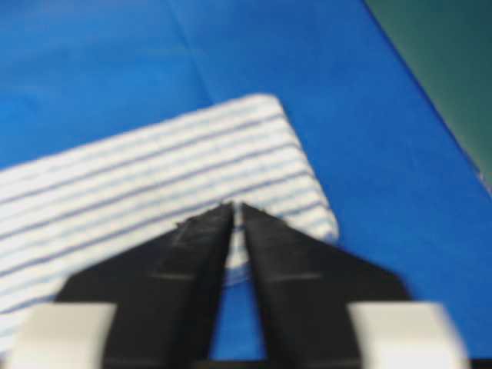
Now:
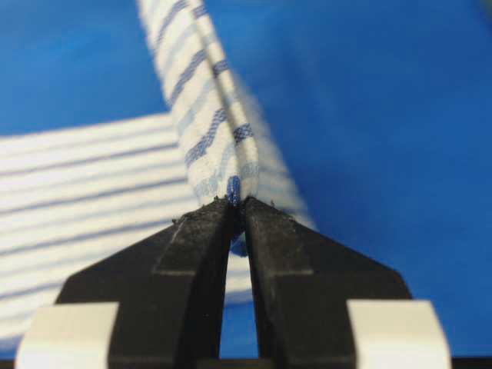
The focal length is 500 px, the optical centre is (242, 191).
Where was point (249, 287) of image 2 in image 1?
hidden
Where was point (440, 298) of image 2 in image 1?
hidden
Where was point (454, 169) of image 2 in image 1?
[378, 192]
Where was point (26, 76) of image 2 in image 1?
out of view
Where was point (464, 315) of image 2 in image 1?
hidden
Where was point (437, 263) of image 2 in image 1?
hidden
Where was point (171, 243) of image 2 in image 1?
on the gripper
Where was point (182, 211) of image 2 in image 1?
hidden
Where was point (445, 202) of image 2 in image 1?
[372, 223]
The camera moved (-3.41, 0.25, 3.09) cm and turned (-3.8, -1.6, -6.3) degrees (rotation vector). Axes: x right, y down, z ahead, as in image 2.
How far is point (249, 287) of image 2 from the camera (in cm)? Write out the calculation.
Same point in image 1: hidden, so can't triangulate
Estimated depth ≈ 31.5 cm
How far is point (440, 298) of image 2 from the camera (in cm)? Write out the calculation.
Same point in image 1: hidden, so can't triangulate
Estimated depth ≈ 31.8 cm
